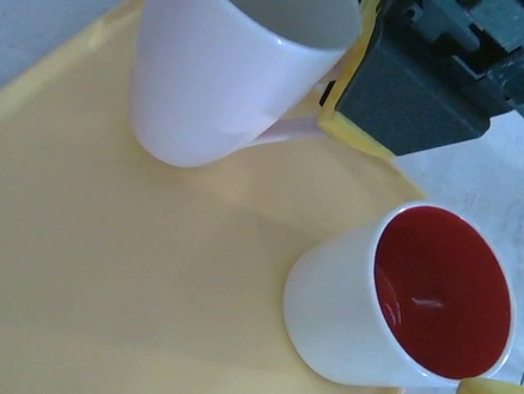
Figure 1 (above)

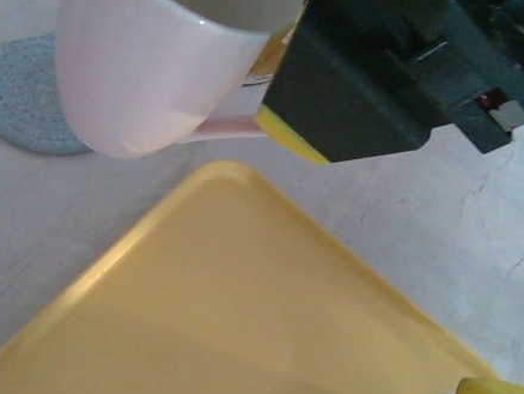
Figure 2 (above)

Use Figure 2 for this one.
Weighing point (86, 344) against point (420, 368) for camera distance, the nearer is point (86, 344).
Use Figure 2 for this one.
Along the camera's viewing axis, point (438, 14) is 114 mm out.
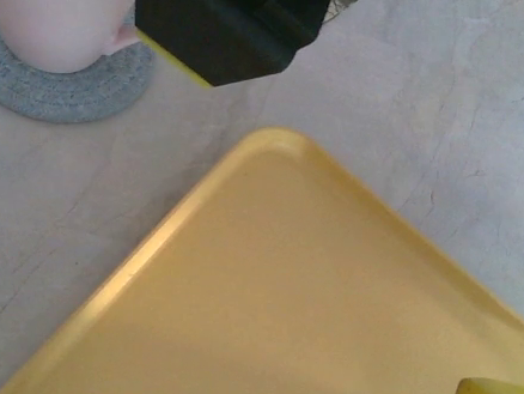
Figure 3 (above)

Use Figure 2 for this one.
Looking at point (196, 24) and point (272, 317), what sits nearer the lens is point (196, 24).
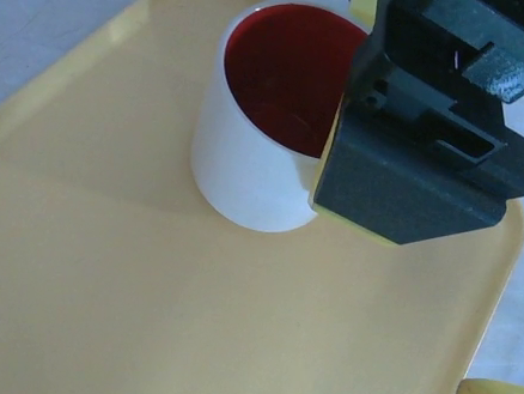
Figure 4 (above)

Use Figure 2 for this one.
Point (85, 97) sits 178 mm from the camera.
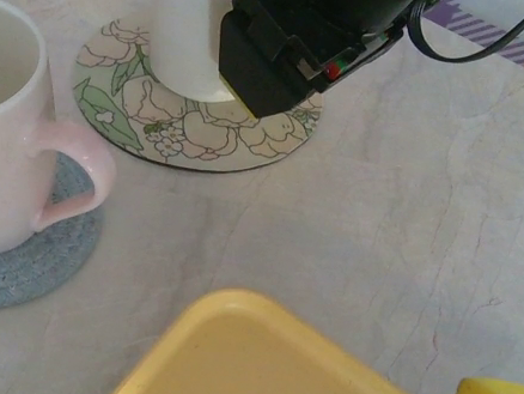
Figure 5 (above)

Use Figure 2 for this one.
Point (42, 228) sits 271 mm from the camera.
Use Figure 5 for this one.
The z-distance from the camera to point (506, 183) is 352 mm.
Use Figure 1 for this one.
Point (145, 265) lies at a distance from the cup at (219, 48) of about 121 mm.
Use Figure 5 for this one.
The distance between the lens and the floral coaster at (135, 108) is 315 mm.
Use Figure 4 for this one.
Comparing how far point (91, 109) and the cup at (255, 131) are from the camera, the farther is point (91, 109).
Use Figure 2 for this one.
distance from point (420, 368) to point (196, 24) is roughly 271 mm
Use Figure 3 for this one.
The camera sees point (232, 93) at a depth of 293 mm.
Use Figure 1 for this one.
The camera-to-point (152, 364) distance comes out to 221 mm.
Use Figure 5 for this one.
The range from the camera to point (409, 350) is 254 mm.
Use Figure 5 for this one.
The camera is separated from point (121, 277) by 240 mm.
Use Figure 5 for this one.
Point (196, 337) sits 226 mm from the camera.
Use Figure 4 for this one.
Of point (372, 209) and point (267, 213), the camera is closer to point (372, 209).
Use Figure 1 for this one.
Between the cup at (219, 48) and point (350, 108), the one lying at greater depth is point (350, 108).
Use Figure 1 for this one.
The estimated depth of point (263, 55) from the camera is 163 mm.
